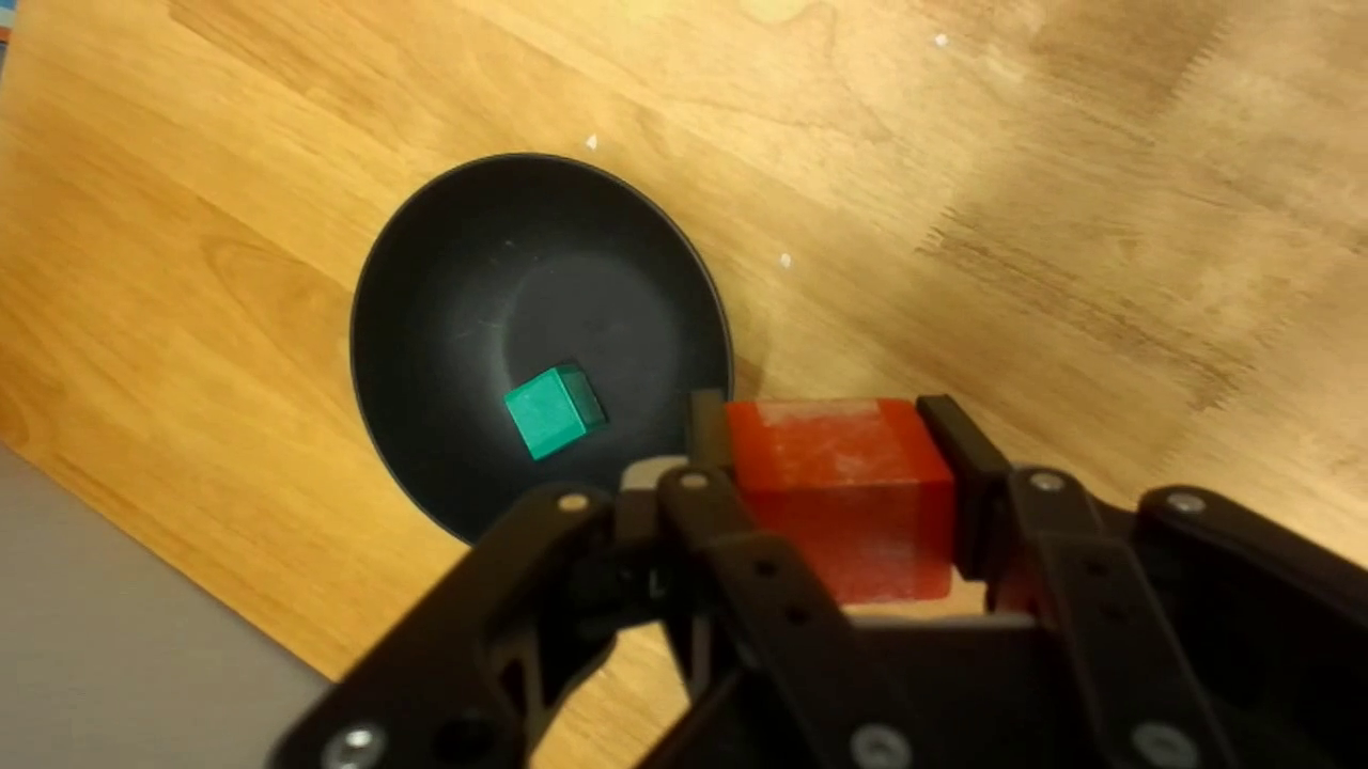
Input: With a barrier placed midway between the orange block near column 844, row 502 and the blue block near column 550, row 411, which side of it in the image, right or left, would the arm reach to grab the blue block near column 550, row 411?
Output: Left.
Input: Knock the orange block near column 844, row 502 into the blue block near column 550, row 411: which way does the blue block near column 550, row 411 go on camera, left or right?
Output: Left.
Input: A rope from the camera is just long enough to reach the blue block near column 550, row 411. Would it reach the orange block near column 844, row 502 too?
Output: Yes.
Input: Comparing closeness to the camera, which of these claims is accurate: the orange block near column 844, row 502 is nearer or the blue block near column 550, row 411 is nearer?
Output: The orange block is nearer.
